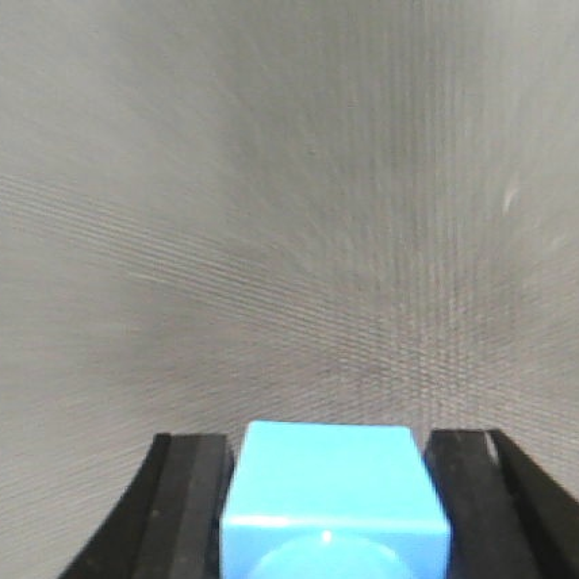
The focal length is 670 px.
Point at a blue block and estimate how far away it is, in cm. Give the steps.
Location: (336, 526)
Endpoints: (221, 535), (449, 535)
Apparent span = 449 - 221 = 228 px
True span: about 2.8 cm
Distance = focal length * true span / apparent span = 670 * 2.8 / 228 = 8.2 cm
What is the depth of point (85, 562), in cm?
7.9
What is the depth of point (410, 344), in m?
0.175
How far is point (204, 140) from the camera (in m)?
0.173
